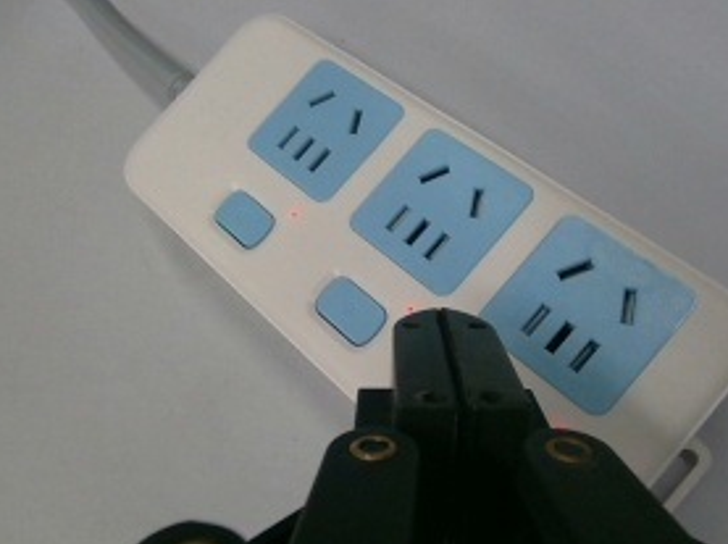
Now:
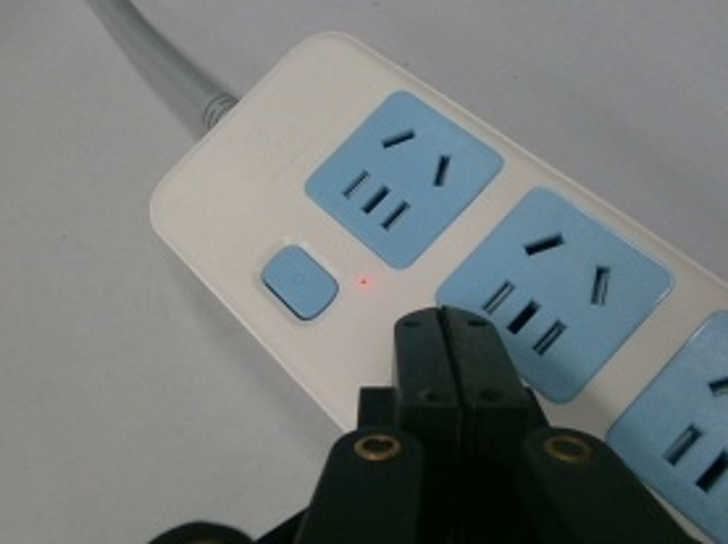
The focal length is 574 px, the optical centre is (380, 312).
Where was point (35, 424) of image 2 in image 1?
[42, 362]
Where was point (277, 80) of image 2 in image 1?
[224, 57]
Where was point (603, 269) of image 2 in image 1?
[479, 190]
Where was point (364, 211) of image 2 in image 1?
[294, 158]
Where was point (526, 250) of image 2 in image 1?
[420, 180]
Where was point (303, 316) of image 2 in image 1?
[247, 245]
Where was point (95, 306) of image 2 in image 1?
[87, 261]
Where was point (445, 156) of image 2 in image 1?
[359, 110]
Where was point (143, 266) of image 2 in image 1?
[126, 226]
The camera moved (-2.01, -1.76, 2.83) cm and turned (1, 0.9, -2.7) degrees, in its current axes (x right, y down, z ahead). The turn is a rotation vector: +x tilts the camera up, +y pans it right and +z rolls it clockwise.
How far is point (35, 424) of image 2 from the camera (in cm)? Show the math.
In image 1: (42, 362)
Lens distortion: small
Corrected for the turn = (42, 362) rotated by (-1, -0.9, 2.7) degrees = (27, 356)
Disparity in y = 356 − 424 = -68 px
Pixels from centre = 356 − 312 = 44 px
Depth = (focal length × move down − pixels from centre × move ahead) / disparity = (574 × (-1.76) − 44 × 2.83) / (-68) = (-1010.24 − 124.52) / (-68) = -1134.76 / (-68) = 16.7 cm
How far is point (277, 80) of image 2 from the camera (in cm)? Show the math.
In image 1: (224, 57)
Lens distortion: small
Corrected for the turn = (224, 57) rotated by (-1, -0.9, 2.7) degrees = (227, 61)
Disparity in x = 227 − 277 = -50 px
Pixels from centre = 227 − 380 = -153 px
Depth = (focal length × move right − pixels from centre × move ahead) / disparity = (574 × (-2.01) − (-153) × 2.83) / (-50) = (-1153.74 − (-432.99)) / (-50) = -720.75 / (-50) = 14.4 cm
